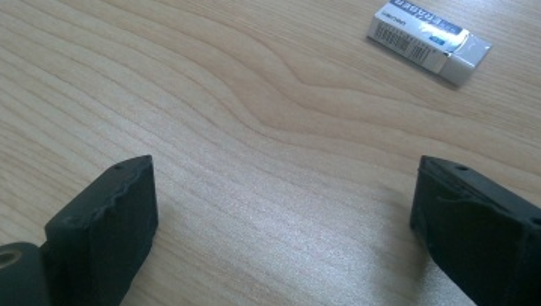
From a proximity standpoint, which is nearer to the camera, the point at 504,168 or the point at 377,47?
the point at 504,168

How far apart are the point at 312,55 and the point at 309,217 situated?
7.0cm

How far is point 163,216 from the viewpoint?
103 millimetres

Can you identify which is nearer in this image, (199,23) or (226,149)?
(226,149)

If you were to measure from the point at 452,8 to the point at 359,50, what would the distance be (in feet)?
0.179

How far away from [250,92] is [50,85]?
0.263ft

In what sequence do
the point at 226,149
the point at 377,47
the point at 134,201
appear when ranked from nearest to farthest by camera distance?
the point at 134,201
the point at 226,149
the point at 377,47

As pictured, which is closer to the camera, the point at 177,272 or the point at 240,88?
the point at 177,272

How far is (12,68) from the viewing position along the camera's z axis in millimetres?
130

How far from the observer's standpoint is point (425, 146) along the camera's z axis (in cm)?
11.8

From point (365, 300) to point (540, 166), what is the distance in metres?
0.079

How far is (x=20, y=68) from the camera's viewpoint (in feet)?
0.426

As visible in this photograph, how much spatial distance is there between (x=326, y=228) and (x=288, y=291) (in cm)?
2.2

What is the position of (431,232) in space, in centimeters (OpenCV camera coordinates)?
(4.0, 2.0, 8.4)

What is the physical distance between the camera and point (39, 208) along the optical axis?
0.102 m

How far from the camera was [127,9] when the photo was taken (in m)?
0.149

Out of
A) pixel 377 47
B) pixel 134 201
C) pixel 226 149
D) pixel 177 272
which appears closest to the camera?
pixel 134 201

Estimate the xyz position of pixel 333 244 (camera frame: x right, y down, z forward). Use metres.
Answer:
(0.019, 0.028, 0.101)

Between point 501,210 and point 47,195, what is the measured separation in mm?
125

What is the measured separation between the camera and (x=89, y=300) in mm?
60

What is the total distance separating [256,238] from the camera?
0.329 ft

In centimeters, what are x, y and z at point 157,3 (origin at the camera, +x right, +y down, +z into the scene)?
(-5.3, -7.0, 15.1)

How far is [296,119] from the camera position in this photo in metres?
0.122
